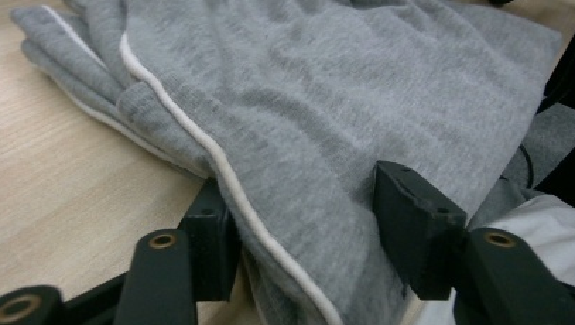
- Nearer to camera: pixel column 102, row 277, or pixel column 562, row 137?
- It looks like pixel column 102, row 277 is nearer.
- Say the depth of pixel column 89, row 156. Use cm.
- That's 11.4 centimetres.
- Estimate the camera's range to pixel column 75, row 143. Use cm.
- I'd estimate 11.6 centimetres.
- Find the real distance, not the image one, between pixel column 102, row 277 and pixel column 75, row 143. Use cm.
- Roughly 5.4 centimetres in a straight line.
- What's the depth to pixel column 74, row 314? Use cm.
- Pixel column 74, row 314 sits about 5.9 centimetres away.
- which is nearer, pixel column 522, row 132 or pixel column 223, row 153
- pixel column 223, row 153
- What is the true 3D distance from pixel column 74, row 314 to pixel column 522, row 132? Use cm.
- Close to 17.5 centimetres.
